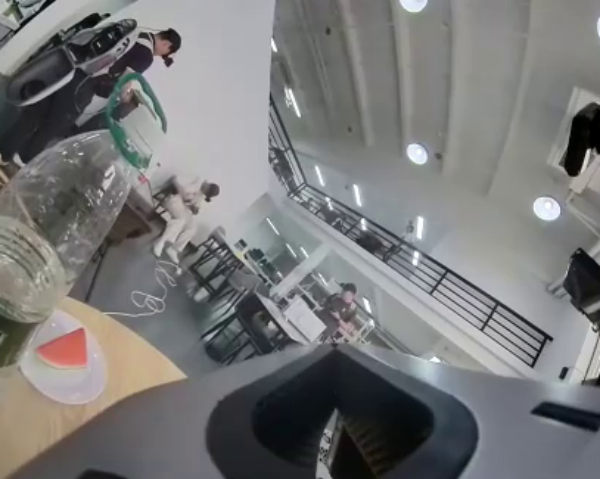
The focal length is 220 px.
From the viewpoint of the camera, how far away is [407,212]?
513.1 centimetres

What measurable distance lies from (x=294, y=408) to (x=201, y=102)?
3.62 meters

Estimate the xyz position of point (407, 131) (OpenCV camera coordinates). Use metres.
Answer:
(2.628, -2.729, 4.817)

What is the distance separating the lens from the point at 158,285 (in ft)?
7.28

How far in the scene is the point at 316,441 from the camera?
0.284ft

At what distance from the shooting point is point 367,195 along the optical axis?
5792 mm

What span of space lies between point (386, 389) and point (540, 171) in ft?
18.06

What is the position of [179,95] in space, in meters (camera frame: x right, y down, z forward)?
(-1.639, -1.857, 2.503)

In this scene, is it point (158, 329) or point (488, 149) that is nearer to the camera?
point (158, 329)

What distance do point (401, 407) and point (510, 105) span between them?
516.5 cm

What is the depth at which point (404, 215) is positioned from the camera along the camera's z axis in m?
5.19

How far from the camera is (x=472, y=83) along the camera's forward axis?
9.467 ft

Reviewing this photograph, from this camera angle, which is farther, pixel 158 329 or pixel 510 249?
pixel 510 249

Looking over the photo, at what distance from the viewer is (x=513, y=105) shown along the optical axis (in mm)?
2537

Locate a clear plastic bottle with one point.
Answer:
[22, 257]

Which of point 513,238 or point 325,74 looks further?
point 325,74

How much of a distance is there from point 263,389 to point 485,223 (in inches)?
233.76

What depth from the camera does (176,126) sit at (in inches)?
107.06
